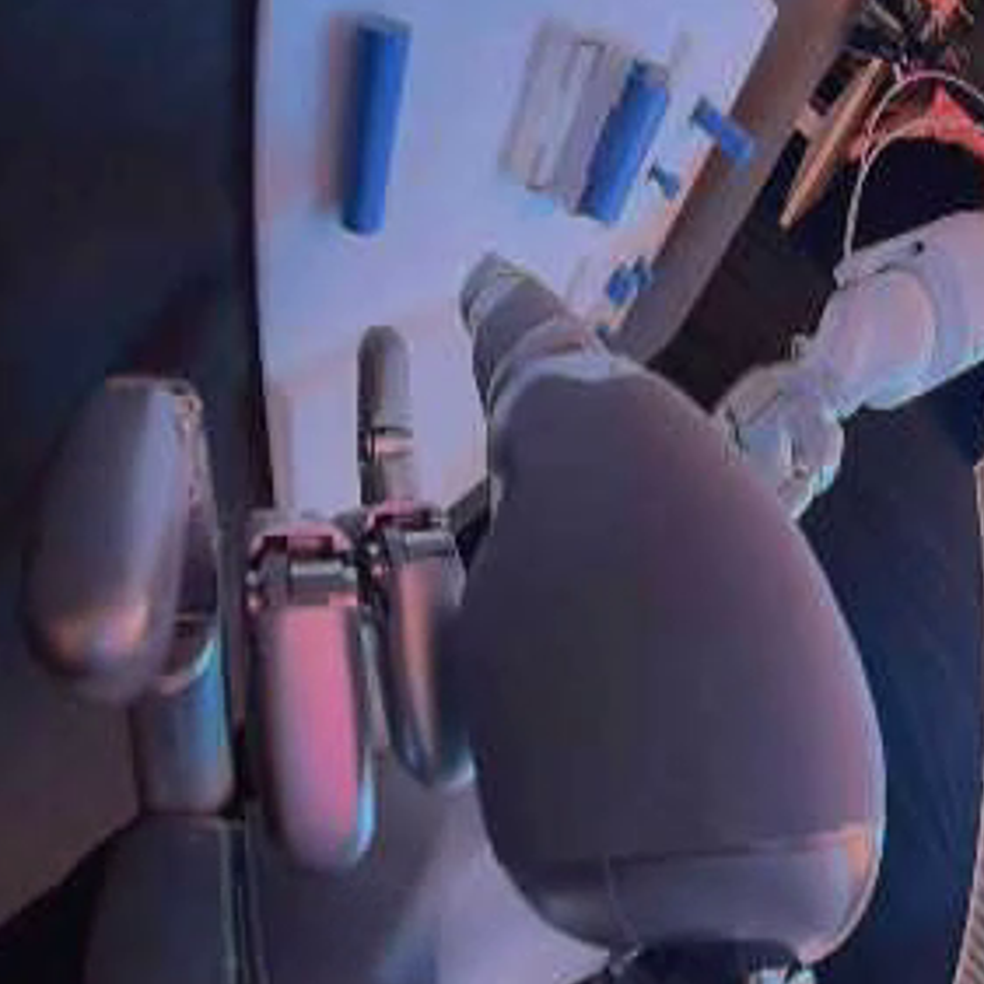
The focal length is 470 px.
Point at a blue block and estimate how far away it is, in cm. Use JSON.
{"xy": [376, 47], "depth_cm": 9.6}
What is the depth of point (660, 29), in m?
0.189
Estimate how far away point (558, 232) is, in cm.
25.1
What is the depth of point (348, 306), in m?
0.169
